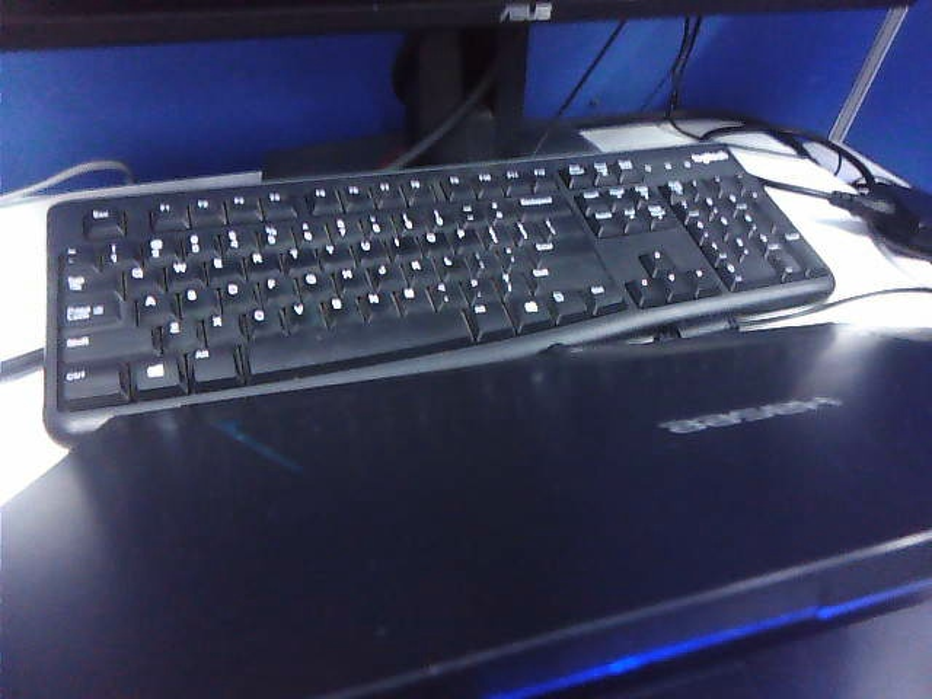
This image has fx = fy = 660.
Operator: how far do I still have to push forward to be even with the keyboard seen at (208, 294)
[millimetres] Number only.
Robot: 243
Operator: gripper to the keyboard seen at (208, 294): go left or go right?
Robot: left
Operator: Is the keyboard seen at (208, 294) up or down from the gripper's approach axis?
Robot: down
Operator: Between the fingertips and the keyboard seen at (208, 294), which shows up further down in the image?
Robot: the fingertips
